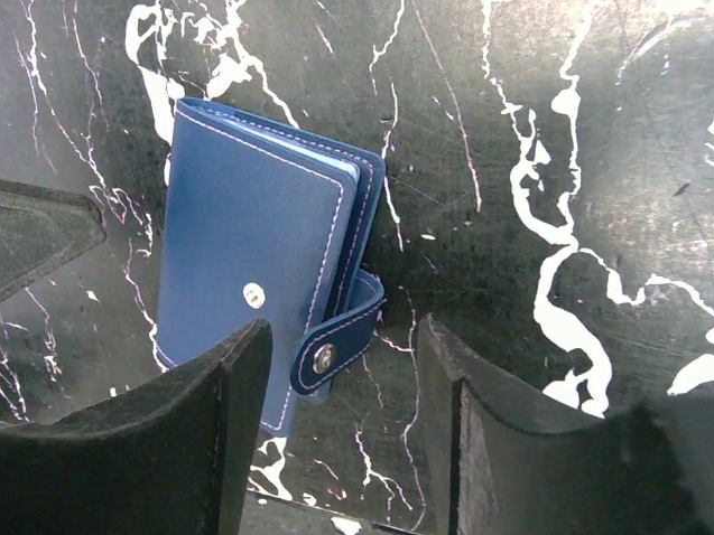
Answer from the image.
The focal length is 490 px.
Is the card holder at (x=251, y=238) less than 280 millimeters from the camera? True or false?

True

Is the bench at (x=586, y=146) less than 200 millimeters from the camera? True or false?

True

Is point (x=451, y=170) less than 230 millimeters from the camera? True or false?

True

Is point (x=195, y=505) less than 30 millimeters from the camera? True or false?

False

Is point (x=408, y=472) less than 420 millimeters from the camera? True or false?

True

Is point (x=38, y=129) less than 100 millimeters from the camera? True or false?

False

